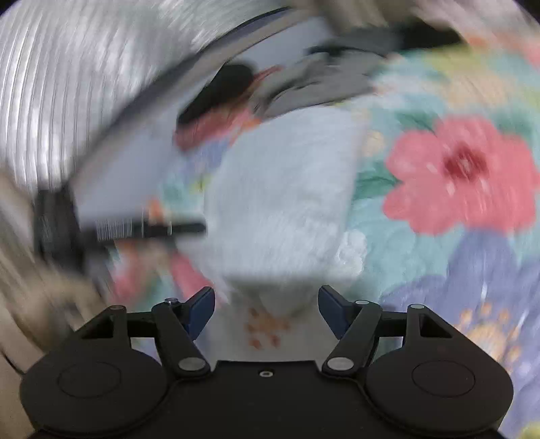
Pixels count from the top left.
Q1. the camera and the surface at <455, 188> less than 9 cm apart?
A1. no

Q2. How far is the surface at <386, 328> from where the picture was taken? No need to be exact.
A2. 8 cm

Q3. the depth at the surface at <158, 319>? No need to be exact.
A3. 8 cm

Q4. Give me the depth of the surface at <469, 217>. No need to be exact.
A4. 14 cm

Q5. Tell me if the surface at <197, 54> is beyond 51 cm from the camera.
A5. yes

